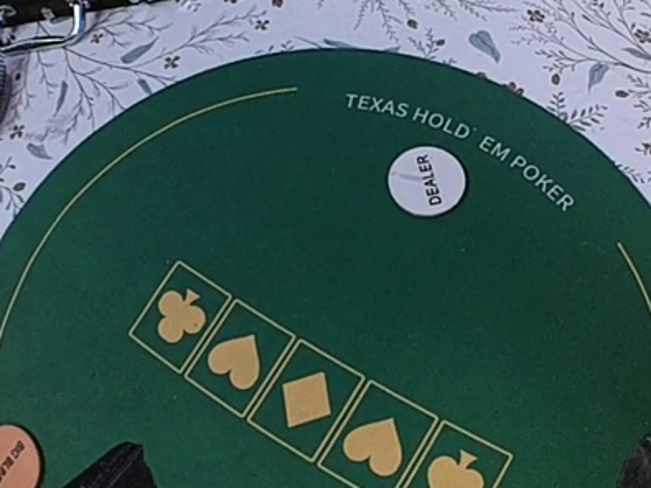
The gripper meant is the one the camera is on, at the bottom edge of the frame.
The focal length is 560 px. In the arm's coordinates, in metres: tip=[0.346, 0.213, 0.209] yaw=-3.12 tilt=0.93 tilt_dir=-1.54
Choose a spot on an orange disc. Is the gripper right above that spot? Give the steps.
Orange disc: pixel (10, 459)
Spot straight below the gripper: (395, 471)
Offset right in the image: about -0.233 m
Offset up in the image: about -0.015 m (measured in the arm's xy plane; from this camera angle, the point appears above the landing spot)
Image right, in the arm's axes = (cos(yaw), sin(yaw)) = (cos(-3.12), sin(-3.12)) = (-1.000, -0.022)
Image up, in the arm's axes = (-sin(yaw), cos(yaw)) = (0.022, -1.000)
Move = offset right * image right + offset up * image up = -0.233 * (-1.000, -0.022) + (-0.015) * (0.022, -1.000) = (0.233, 0.020) m
Goal = tip + move = (0.346, 0.213) + (0.233, 0.020) = (0.579, 0.233) m
Distance to move = sqrt(0.233^2 + 0.020^2) = 0.234 m
Lined up (within 0.02 m)? 0.234 >= 0.02, so no
